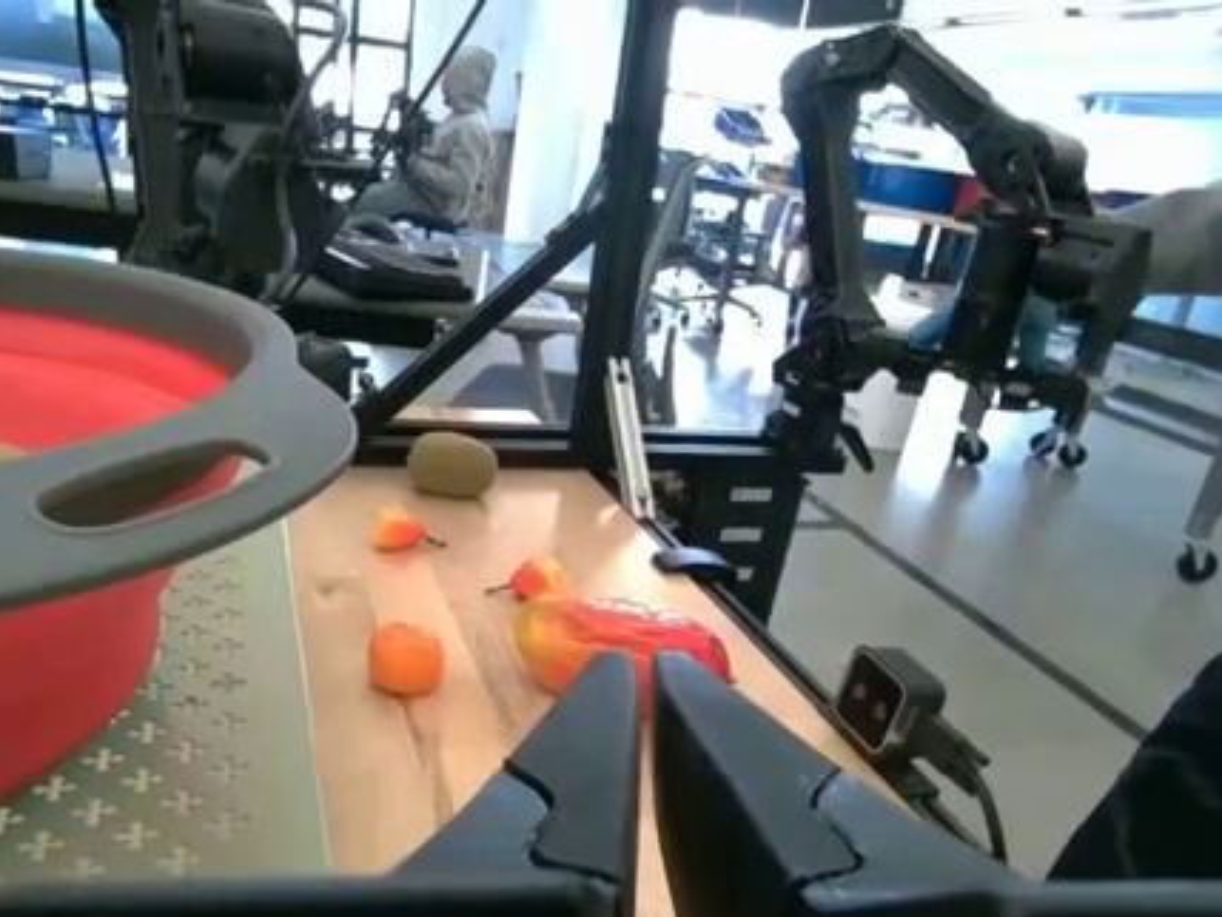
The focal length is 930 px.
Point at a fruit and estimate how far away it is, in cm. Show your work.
Pixel: (403, 650)
Edge pixels: (368, 660), (442, 660)
Apparent size = 442 − 368 = 74 px
Actual size ≈ 3.9 cm
Distance = focal length × actual size / apparent size = 930 × 3.9 / 74 = 49.0 cm
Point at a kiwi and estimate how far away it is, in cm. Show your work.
Pixel: (451, 465)
Edge pixels: (408, 464), (497, 464)
Apparent size = 497 − 408 = 89 px
Actual size ≈ 7.1 cm
Distance = focal length × actual size / apparent size = 930 × 7.1 / 89 = 74.2 cm
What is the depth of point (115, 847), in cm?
16.5
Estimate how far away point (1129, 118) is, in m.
4.73
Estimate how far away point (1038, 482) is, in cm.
388.0
